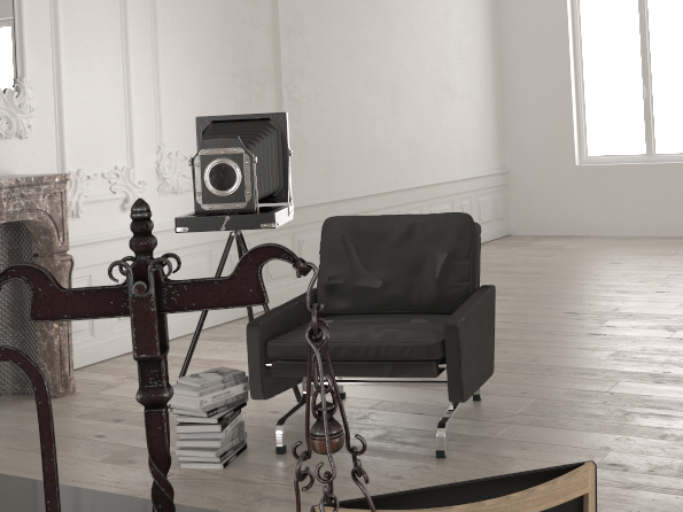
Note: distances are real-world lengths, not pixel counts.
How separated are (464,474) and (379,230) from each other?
1.44 metres

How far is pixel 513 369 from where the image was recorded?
586cm

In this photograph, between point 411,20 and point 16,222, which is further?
point 411,20

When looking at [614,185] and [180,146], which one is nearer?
[180,146]

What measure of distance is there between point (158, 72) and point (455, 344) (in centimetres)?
366

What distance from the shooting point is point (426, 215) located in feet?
17.0

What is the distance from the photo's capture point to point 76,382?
6295 millimetres

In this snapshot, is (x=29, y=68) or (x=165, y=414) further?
(x=29, y=68)

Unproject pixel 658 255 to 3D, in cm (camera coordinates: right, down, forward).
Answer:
(311, 1, 985)

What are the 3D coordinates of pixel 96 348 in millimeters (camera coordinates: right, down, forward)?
(-1543, 568, 6760)

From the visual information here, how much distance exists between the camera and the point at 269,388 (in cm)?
469

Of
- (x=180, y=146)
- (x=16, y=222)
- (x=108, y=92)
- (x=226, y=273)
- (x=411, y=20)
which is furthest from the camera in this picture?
(x=411, y=20)

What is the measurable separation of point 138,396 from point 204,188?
416cm

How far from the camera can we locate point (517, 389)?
5.43 m

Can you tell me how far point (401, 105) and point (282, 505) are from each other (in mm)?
6469

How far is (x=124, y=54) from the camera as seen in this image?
684 cm

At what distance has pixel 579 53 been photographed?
1162 centimetres

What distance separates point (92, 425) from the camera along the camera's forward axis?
5.37m

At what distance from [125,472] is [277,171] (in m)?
1.74

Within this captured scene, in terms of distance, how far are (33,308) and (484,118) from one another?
10891 millimetres

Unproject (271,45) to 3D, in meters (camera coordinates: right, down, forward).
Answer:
(-0.58, -1.71, 8.20)

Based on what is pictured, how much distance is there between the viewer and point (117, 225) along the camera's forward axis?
6.88 metres

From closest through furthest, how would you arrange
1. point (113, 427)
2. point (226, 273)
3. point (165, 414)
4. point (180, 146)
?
point (165, 414) < point (113, 427) < point (180, 146) < point (226, 273)
